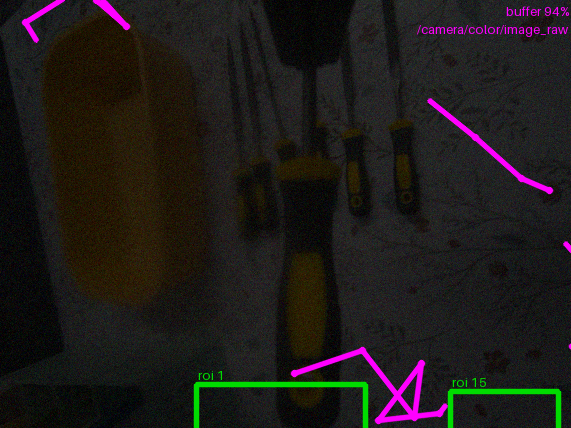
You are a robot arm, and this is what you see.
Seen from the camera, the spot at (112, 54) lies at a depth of 34 cm.
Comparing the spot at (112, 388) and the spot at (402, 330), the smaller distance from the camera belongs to the spot at (402, 330).
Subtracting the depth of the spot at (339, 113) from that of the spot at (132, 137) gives 13 cm.
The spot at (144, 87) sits 27 cm from the camera.
